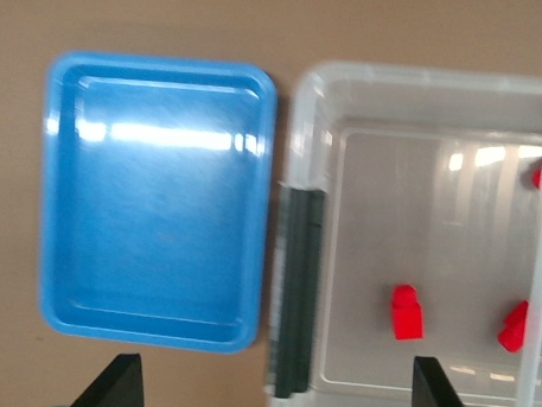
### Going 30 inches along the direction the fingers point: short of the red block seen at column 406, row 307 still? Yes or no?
No.

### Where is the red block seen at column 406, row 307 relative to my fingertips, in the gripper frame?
Right: 12.1 centimeters, down: 7.8 centimeters, forward: 34.2 centimeters.

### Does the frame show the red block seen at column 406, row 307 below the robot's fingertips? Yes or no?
No.

